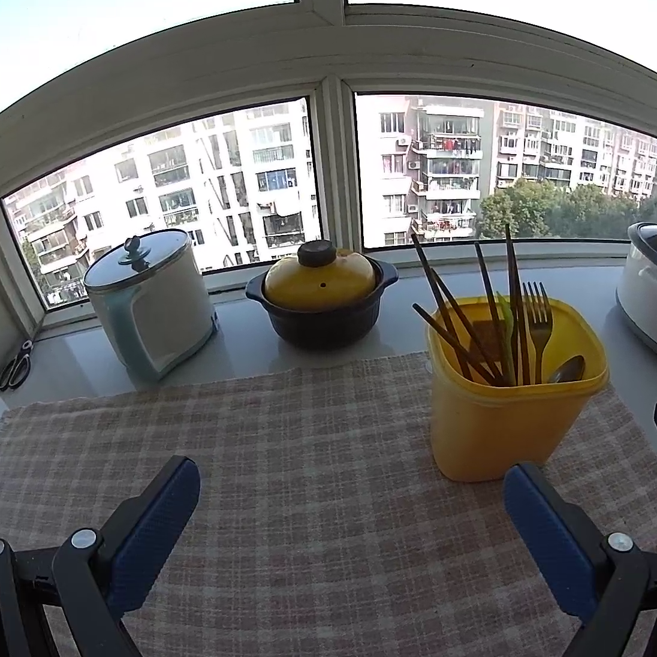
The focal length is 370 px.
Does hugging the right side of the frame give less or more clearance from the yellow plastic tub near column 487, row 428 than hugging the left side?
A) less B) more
A
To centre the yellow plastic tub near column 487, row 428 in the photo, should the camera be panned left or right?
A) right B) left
A
